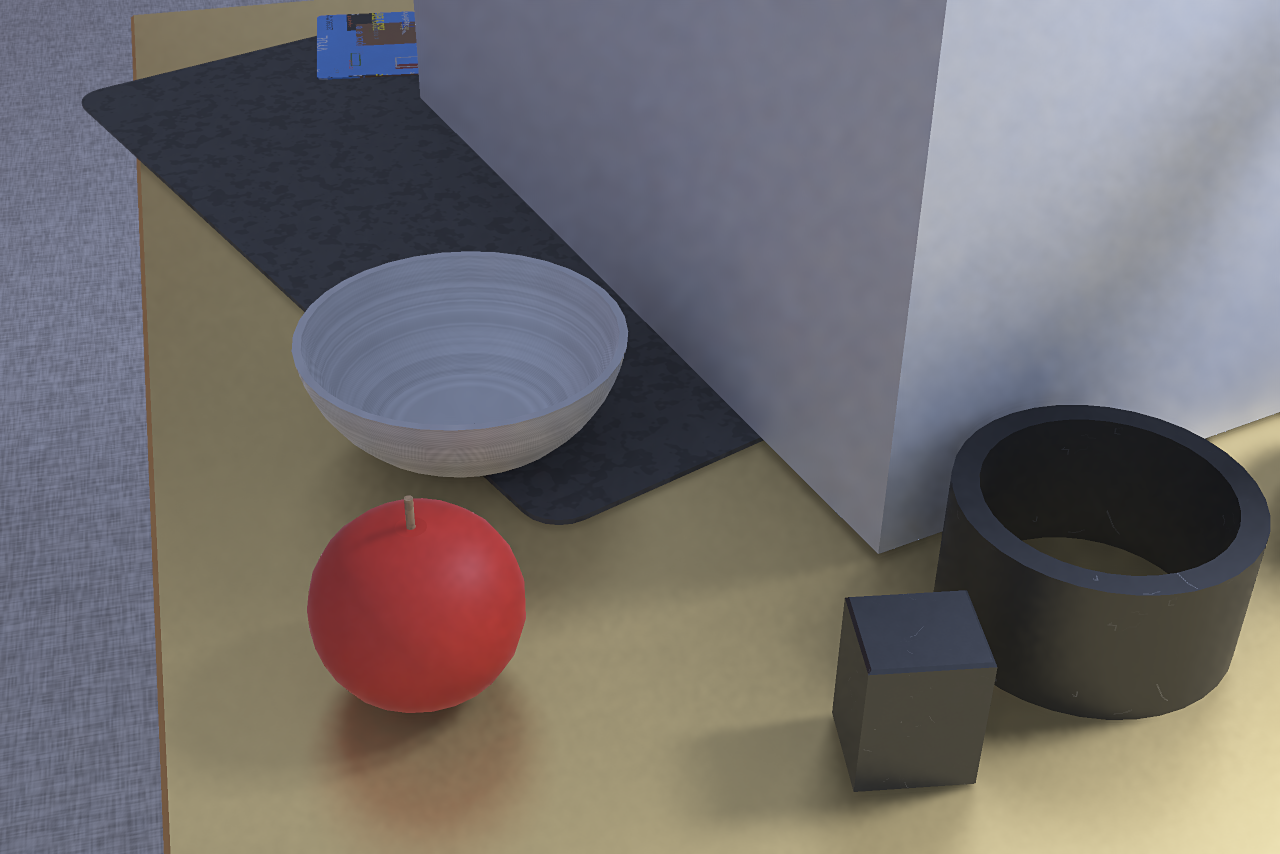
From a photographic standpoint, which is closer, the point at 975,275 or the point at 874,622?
the point at 874,622

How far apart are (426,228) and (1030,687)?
0.350 meters

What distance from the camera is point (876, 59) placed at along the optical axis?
0.465 metres

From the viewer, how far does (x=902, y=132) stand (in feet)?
1.519

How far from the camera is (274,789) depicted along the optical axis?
1.494ft

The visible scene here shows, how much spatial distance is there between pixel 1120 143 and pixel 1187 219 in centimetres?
4.9

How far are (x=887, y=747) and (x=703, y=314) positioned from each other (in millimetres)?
209

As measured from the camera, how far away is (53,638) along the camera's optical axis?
1.646 meters

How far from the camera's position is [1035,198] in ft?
1.591

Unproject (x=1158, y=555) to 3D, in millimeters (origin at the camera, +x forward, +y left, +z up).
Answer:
(536, -168, -42)

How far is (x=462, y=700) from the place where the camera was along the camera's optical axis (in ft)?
1.529

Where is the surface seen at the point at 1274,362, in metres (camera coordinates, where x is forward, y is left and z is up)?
(0.589, -0.227, 0.023)

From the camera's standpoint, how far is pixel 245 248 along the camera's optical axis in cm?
69.8

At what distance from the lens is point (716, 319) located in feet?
1.960

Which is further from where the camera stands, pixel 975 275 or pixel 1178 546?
pixel 1178 546

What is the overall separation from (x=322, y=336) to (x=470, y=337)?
60mm

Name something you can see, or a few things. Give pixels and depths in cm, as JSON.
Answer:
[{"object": "card", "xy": [366, 45], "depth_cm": 87.6}, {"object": "bowl", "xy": [461, 359], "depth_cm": 61.5}]

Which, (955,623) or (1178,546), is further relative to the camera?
(1178,546)
